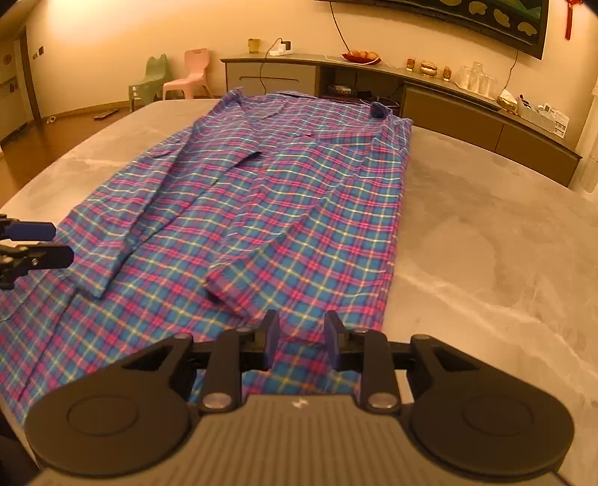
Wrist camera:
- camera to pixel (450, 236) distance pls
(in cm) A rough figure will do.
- ~25 cm.
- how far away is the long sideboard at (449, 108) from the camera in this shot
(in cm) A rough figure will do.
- ~117 cm.
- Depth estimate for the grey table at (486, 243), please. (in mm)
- ~241 mm.
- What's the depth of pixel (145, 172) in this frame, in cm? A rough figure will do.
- ~28 cm.
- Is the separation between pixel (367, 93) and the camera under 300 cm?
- Yes.
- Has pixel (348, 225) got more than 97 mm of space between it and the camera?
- Yes.
